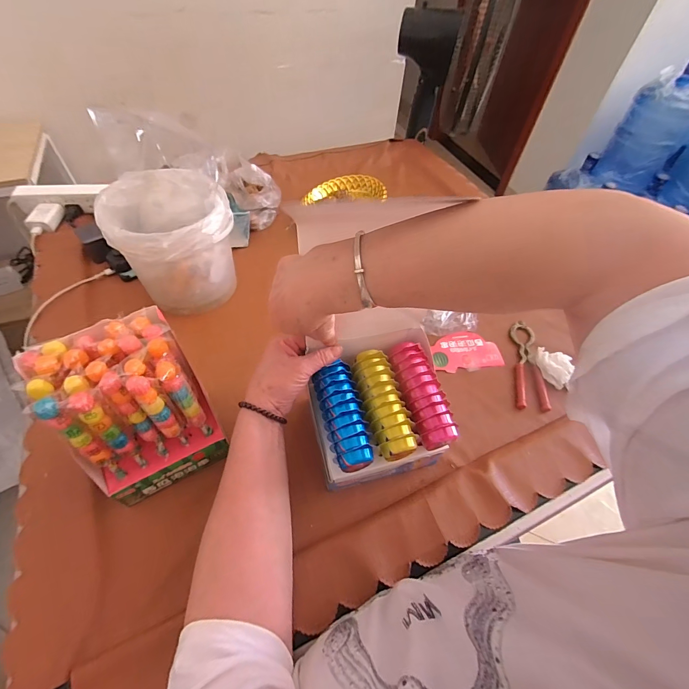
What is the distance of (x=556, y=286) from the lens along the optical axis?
0.720ft

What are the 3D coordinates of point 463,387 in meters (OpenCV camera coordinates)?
(0.181, 0.065, 0.534)

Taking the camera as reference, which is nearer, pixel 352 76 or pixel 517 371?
pixel 517 371

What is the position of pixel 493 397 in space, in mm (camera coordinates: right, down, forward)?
(223, 80, 525)

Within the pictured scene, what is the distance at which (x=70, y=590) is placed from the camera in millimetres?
356

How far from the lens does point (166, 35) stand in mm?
1095

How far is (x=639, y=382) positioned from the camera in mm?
180

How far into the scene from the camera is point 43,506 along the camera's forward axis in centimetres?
40.0

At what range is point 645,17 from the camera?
127.6cm

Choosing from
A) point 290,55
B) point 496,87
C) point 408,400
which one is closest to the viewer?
point 408,400

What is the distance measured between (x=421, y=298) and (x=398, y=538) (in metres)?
0.288

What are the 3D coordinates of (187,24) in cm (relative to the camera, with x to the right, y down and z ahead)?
(-49.1, -100.1, 109.6)

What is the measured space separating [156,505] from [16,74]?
4.161 ft

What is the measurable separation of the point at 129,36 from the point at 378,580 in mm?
1531

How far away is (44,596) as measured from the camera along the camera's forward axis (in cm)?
35.3

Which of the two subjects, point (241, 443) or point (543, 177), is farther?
point (543, 177)

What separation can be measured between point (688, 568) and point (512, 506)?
0.278 meters

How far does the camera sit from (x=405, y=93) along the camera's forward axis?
119.4 centimetres

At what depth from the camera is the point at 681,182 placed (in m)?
1.434

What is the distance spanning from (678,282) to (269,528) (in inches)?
13.58

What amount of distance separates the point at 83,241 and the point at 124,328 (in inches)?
15.69

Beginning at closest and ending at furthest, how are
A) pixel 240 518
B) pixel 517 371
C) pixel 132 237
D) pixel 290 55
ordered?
pixel 240 518, pixel 132 237, pixel 517 371, pixel 290 55

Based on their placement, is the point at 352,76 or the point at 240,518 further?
the point at 352,76
